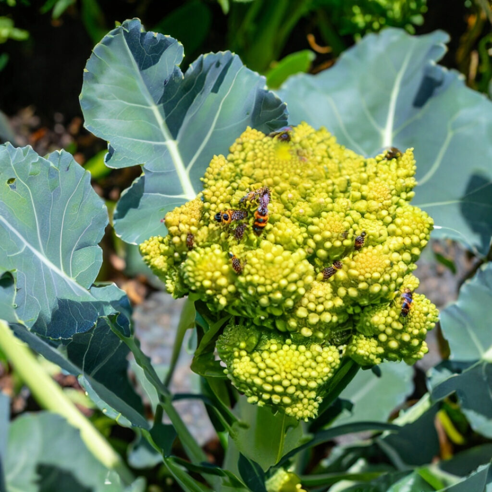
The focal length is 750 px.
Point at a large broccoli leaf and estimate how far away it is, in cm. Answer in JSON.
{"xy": [166, 117], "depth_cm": 32.6}
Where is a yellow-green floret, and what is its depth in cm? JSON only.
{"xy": [300, 261], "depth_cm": 28.4}
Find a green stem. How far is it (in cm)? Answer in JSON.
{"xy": [163, 397], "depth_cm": 33.9}
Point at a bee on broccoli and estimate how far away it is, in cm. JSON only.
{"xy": [229, 216], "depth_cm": 29.1}
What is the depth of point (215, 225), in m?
0.295
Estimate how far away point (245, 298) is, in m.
0.280
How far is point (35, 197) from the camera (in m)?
0.300
